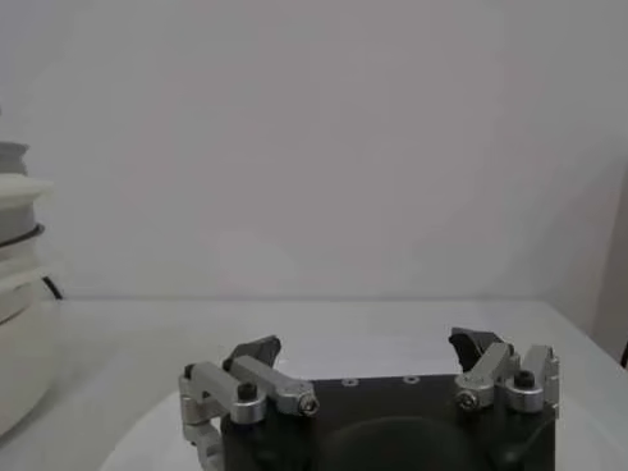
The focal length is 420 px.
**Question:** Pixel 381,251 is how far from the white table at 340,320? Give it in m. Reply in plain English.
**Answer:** The white table at 340,320 and pixel 381,251 are 0.118 m apart.

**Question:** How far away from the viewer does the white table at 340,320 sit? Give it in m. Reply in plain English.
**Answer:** The distance between the lens and the white table at 340,320 is 0.533 m.

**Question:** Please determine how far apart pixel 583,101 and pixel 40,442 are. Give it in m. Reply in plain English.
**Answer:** Measured point to point, pixel 583,101 and pixel 40,442 are 0.656 m apart.

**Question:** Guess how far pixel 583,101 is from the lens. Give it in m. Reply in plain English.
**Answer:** The range from the camera to pixel 583,101 is 0.504 m.

